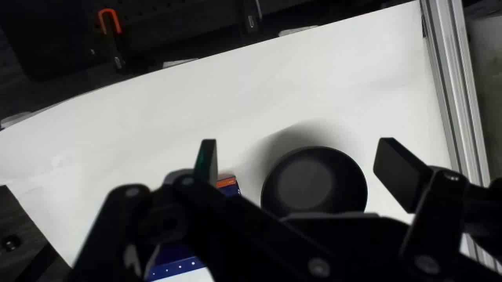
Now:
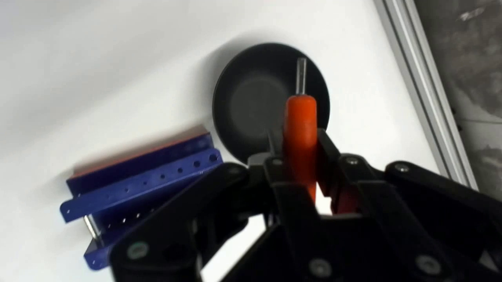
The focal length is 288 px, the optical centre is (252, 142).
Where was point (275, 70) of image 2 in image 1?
[325, 160]
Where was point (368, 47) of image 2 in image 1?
[425, 147]
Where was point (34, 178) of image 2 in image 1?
hidden
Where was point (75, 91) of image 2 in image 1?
[156, 150]
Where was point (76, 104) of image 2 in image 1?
[155, 160]
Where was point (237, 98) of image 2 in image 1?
[286, 175]
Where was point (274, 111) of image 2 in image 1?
[317, 191]
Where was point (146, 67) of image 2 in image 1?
[214, 138]
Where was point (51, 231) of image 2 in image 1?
hidden
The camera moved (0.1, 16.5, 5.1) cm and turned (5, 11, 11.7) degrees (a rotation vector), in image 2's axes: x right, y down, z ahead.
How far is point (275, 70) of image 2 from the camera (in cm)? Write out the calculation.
Match in image 1: (325, 160)
Lens distortion: small
Corrected for the turn = (325, 160) rotated by (-5, -11, -11.7) degrees = (273, 175)
Shift in y = 175 - 70 = 105 px
Pixels from centre = 175 - 142 = 33 px
Depth = (focal length · move down - pixels from centre · move ahead) / shift = (288 · 16.5 - 33 · 5.1) / 105 = (4752 - 168.3) / 105 = 4583.7 / 105 = 43.7 cm
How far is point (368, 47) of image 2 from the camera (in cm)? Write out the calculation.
Match in image 1: (425, 147)
Lens distortion: small
Corrected for the turn = (425, 147) rotated by (-5, -11, -11.7) degrees = (357, 144)
Shift in y = 144 - 47 = 97 px
Pixels from centre = 144 - 142 = 2 px
Depth = (focal length · move down - pixels from centre · move ahead) / shift = (288 · 16.5 - 2 · 5.1) / 97 = (4752 - 10.2) / 97 = 4741.8 / 97 = 48.9 cm
